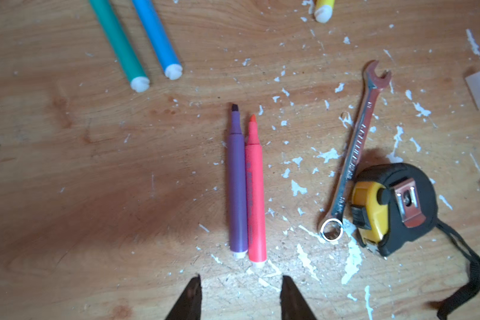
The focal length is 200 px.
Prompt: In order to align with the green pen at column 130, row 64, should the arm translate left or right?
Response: Left.

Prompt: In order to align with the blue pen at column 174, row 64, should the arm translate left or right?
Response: Left.

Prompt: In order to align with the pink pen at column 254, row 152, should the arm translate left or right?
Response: Right.

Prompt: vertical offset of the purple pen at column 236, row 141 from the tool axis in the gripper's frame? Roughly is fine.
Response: Up 3 cm.

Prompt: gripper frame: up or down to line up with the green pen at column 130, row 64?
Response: Up.

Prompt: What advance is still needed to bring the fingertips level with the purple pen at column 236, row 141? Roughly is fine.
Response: 10 cm.

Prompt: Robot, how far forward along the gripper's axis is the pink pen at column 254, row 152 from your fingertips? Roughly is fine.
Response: 10 cm.

